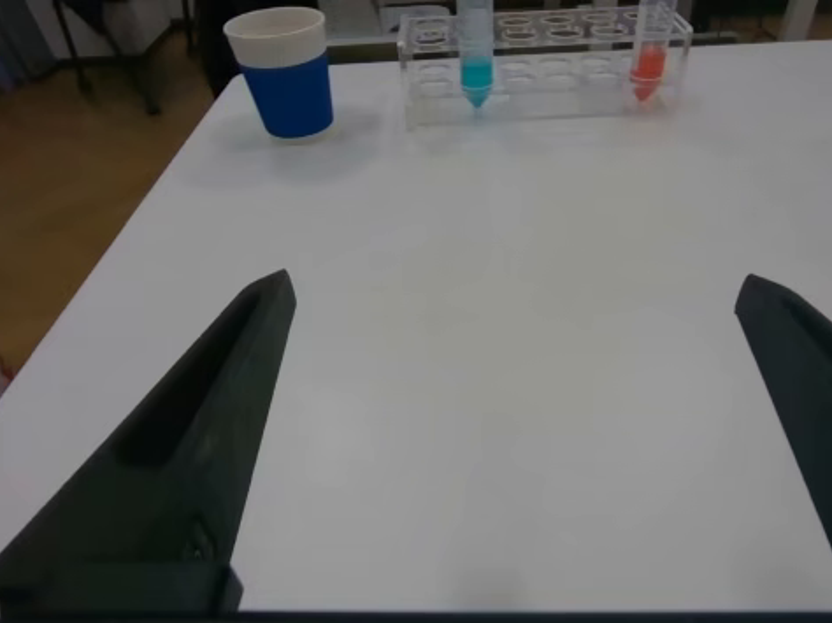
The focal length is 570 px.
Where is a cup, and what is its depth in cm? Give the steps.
Pixel: (292, 71)
Opposite edges: (244, 78), (327, 70)
Apparent size = √((327 - 244)² + (78 - 70)²) = 83 px
Actual size ≈ 6.5 cm
Distance from the camera = focal length · actual size / apparent size = 570 · 6.5 / 83 = 44.6 cm
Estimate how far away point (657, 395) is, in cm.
28.1
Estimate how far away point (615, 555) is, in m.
0.23
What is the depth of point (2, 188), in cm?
191.5
